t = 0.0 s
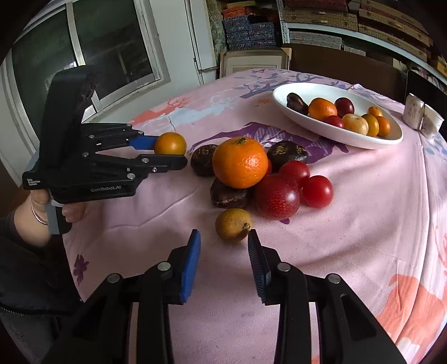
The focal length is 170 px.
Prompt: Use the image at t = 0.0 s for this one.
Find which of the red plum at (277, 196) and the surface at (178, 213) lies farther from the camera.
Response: The surface at (178, 213).

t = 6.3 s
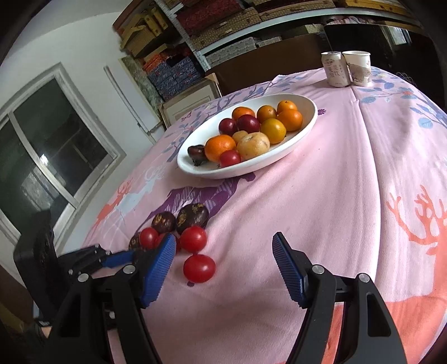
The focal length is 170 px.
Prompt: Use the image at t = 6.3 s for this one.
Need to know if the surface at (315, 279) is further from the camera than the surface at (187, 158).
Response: No.

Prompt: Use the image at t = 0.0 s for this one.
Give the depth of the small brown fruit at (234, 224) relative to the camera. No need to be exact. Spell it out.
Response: Thirteen centimetres.

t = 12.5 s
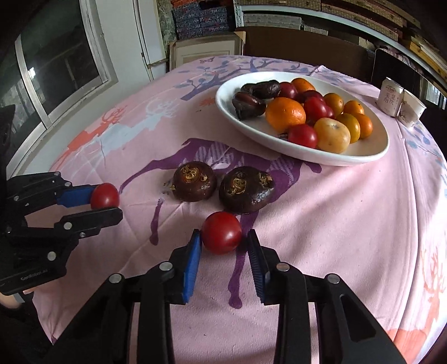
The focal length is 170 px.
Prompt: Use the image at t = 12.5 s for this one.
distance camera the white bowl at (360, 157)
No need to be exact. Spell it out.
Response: Twelve centimetres.

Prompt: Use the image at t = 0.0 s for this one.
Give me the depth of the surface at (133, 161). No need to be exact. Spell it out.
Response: Fourteen centimetres.

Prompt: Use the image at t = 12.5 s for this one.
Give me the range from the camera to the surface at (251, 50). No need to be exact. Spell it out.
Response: Eighty-nine centimetres.

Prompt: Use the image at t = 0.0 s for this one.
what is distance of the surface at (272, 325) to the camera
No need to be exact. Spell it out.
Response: Eight centimetres.

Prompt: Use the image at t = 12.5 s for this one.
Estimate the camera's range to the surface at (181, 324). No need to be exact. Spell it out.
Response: Nine centimetres.

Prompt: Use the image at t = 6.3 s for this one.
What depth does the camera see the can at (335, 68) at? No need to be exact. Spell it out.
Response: Twenty-six centimetres.

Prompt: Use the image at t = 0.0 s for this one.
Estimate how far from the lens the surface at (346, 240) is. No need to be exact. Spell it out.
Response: Twelve centimetres.

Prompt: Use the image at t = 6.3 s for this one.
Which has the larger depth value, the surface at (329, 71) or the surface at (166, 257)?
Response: The surface at (329, 71).

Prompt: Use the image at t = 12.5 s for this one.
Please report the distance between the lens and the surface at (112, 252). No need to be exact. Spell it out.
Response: Thirteen centimetres.

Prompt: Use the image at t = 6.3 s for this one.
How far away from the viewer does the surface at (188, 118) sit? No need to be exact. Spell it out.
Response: Sixty-six centimetres.

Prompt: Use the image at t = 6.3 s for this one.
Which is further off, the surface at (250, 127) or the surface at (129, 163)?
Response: The surface at (129, 163).

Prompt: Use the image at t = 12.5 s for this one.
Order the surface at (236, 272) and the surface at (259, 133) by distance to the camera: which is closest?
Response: The surface at (236, 272).

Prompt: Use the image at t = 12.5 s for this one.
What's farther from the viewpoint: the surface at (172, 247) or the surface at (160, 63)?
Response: The surface at (160, 63).

